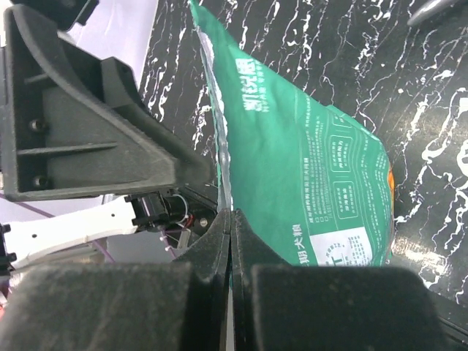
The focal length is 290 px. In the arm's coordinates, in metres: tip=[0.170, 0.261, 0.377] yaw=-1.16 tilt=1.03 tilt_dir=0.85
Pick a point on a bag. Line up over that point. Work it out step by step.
Bag: at (306, 172)
Where the gripper would land: (250, 213)
Gap right in the picture ≈ 0.018 m
Gap up in the picture ≈ 0.025 m
Picture right, in the arm's axes = (cos(yaw), sin(yaw)) = (cos(-1.16), sin(-1.16)) = (0.399, -0.917)
Picture up, in the arm's axes = (-sin(yaw), cos(yaw)) = (0.917, 0.399)
Move = gap right * picture right + gap up * picture up = 0.018 * (0.399, -0.917) + 0.025 * (0.917, 0.399) = (0.030, -0.007) m
Goal = tip + move = (0.170, 0.261) + (0.030, -0.007) = (0.200, 0.254) m
Distance to move = sqrt(0.030^2 + (-0.007)^2) = 0.031 m
Lined up before moving (within 0.02 m)? 0.031 >= 0.02, so no
